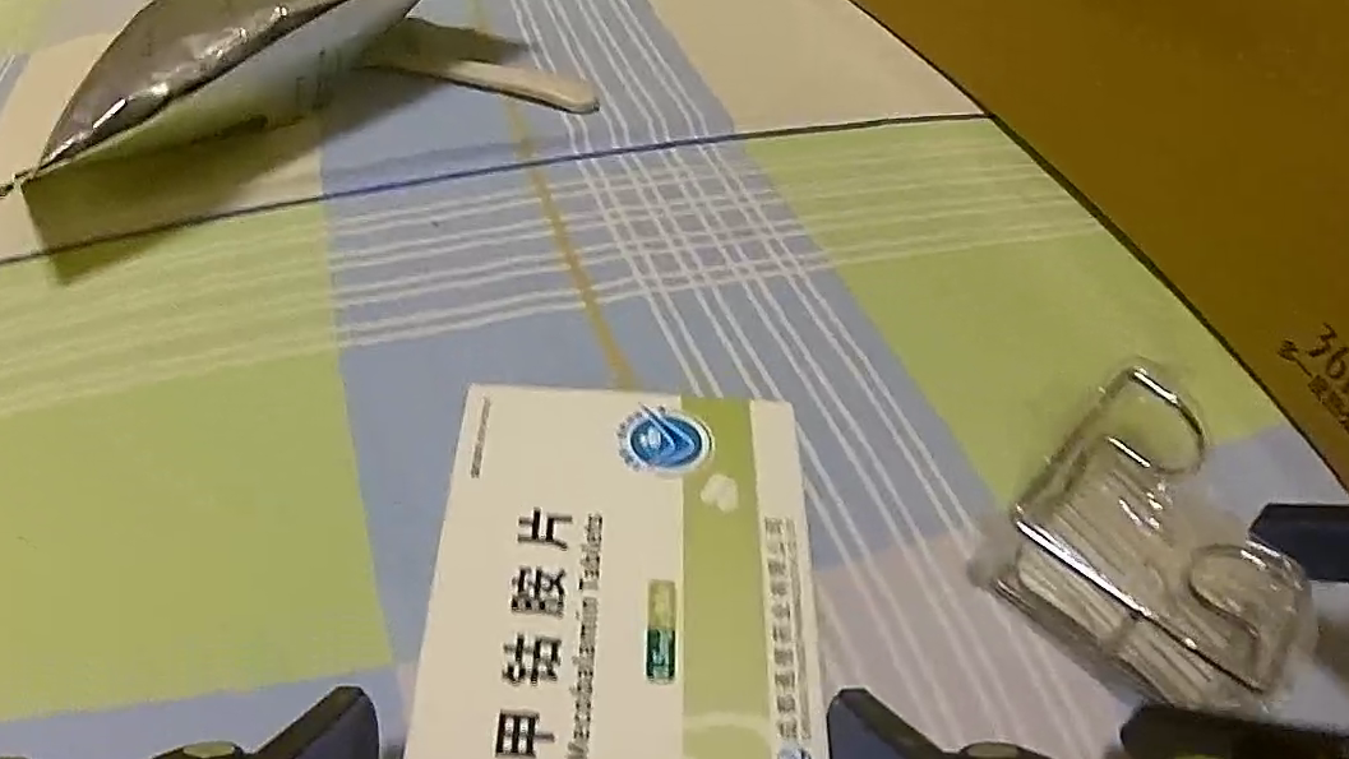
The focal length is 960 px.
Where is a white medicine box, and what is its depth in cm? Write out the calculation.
Pixel: (623, 658)
Edges: (417, 670), (820, 686)
Size in pixels = sqrt((820 - 417)^2 + (686 - 670)^2) = 403 px
Physical size: about 6.1 cm
Distance = focal length * physical size / size in pixels = 960 * 6.1 / 403 = 14.5 cm
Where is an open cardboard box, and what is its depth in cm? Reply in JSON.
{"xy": [1196, 109], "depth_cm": 24.2}
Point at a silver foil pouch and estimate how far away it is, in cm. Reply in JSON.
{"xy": [239, 44], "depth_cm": 26.3}
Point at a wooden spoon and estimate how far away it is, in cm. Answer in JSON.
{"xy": [494, 78], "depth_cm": 32.9}
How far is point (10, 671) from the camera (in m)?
0.18
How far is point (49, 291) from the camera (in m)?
0.26
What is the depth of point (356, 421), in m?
0.23
